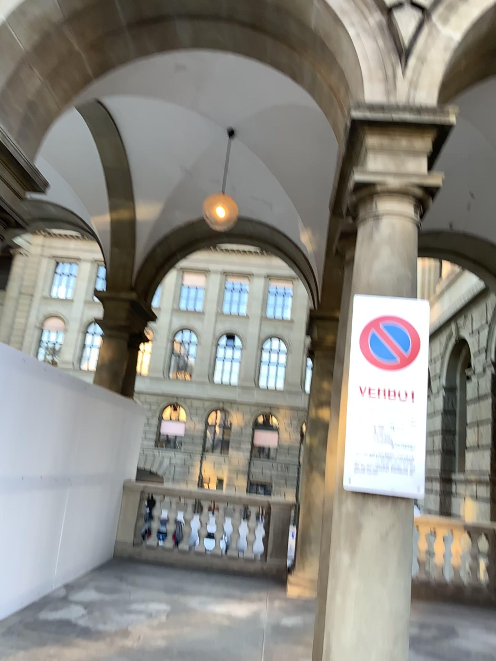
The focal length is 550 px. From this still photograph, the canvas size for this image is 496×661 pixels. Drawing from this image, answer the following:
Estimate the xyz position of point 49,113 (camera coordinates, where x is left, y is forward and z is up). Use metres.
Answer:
(1.60, 4.46, 1.70)

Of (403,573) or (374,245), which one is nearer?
(403,573)

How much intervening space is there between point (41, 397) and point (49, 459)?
61 centimetres

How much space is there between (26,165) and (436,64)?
3.00 meters

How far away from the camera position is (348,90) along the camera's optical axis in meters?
3.76

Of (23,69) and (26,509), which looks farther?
(26,509)

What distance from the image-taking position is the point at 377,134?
3.31 meters

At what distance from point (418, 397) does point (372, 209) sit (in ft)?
3.70

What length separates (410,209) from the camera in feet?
10.5

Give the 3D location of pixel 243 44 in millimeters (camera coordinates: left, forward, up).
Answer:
(33, 4289, 2180)

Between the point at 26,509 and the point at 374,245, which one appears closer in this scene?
the point at 374,245

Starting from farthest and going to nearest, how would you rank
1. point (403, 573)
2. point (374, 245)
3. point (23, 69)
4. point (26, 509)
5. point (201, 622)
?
point (201, 622)
point (26, 509)
point (23, 69)
point (374, 245)
point (403, 573)

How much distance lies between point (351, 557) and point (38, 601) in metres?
3.40

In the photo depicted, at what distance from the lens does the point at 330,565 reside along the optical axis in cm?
280

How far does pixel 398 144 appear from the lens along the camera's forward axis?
324 centimetres

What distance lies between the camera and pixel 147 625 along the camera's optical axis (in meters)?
4.73

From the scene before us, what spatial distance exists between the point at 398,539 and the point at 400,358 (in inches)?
35.1

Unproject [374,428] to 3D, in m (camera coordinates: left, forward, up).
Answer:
(-0.65, 2.81, -0.54)

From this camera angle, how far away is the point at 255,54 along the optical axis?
14.4ft

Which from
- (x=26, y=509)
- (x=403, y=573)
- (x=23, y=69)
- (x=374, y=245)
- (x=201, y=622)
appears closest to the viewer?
(x=403, y=573)

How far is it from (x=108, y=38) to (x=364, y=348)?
333 centimetres

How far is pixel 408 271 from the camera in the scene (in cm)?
312

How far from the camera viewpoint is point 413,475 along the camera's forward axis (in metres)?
2.74
